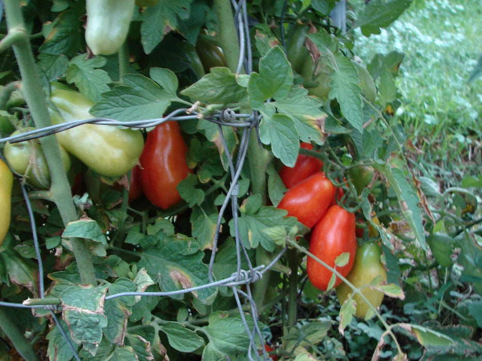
Give me the depth of the surface at [117, 29]. Roughly is fine. Roughly 0.51m.
Could you estimate how far the green tomato leaf seen at [134, 100] is from the camera? Roughly is fine. About 0.56m.
How far off is the tomato cluster seen at [330, 232] from whoever took this picture? Roughly is fine. About 0.61m from the camera.
Is the elongated plum tomato seen at [331, 245] more than 0.5m from where the picture was taken? (yes/no) yes
In this photo, does the unripe green tomato seen at [94, 137] lie less than 0.3m from the point the shot was taken from? (yes/no) no
The tomato cluster seen at [330, 232] and the unripe green tomato seen at [94, 137]: distance? Roughly is fine. My estimate is 0.23m.
